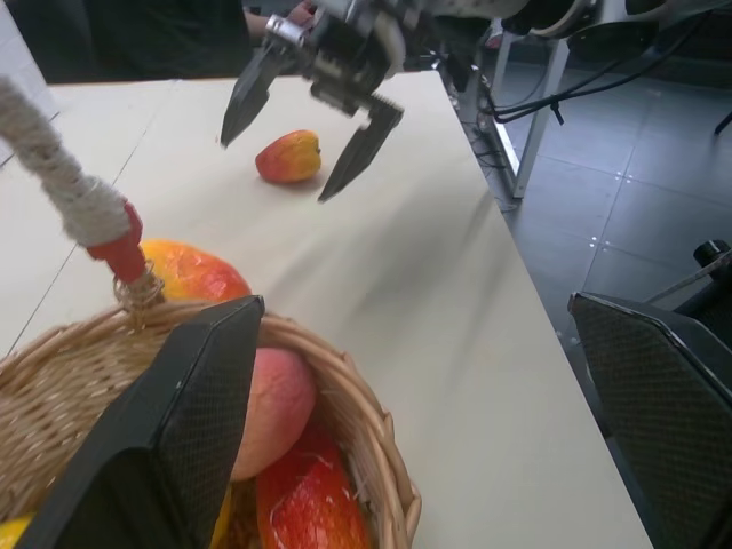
Q: What's the straight distance from the small red-and-yellow fruit at pixel 288,156 over to the spot at 485,278, in m? Digits only.
A: 0.230
Q: In this picture, how far from the camera is the spot at 400,254, in m? Digits only.
A: 0.391
Q: What is the distance between the camera and the small red-and-yellow fruit at pixel 288,156, in m? Digits only.
A: 0.455
Q: Find the distance between the spot at 467,394 and the camera. [m] Digits only.
A: 0.297
Q: What's the depth to the spot at 630,353, in m? Digits only.
A: 0.081
Q: distance camera the spot at 470,223
[m] Digits only.
A: 0.422
Q: Judging by depth only, is the spot at 485,278 nearer to the viewer than the spot at 334,483? Answer yes or no.
A: no
Q: Please report the distance between the lens and the spot at 443,281. [m] Digits only.
A: 0.368
